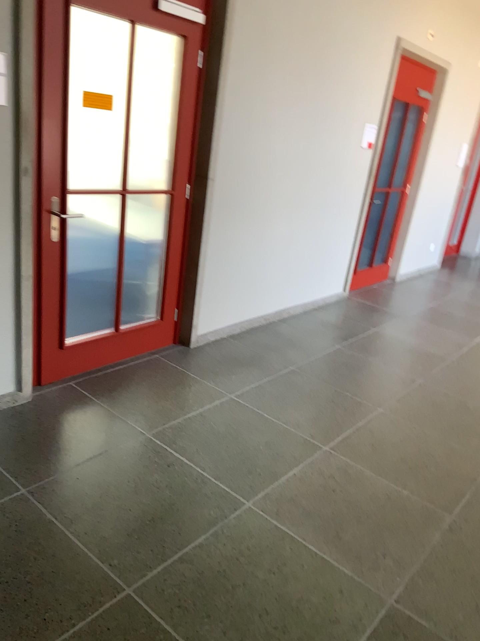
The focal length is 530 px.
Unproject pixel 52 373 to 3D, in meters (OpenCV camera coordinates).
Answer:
(-1.08, 0.34, 3.06)

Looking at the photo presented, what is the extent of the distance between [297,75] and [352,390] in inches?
90.8

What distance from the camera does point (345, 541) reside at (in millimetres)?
2225

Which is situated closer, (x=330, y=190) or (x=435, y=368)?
(x=435, y=368)

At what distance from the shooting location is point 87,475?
2371 millimetres

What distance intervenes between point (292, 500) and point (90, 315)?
62.4 inches

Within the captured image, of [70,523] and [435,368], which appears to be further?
[435,368]

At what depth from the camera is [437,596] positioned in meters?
2.02

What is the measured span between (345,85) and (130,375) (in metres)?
2.90

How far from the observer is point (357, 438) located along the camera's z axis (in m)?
3.01

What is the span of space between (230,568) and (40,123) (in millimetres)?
2168

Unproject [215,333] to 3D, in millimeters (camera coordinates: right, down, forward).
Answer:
(-186, 150, 4090)

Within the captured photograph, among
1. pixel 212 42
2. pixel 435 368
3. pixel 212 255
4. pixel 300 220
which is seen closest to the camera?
pixel 212 42

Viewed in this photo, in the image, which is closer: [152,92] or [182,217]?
[152,92]

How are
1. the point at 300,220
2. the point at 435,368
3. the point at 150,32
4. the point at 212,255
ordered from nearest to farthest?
the point at 150,32
the point at 212,255
the point at 435,368
the point at 300,220

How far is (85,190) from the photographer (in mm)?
2836

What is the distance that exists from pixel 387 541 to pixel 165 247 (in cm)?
220

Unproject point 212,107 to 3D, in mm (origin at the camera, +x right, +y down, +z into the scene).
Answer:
(-169, -1305, 3369)

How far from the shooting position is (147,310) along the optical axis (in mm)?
3541

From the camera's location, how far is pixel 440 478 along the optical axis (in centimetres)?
275

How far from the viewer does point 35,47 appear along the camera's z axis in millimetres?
2400

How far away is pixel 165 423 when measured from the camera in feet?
9.45

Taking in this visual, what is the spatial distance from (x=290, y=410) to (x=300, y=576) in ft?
4.08
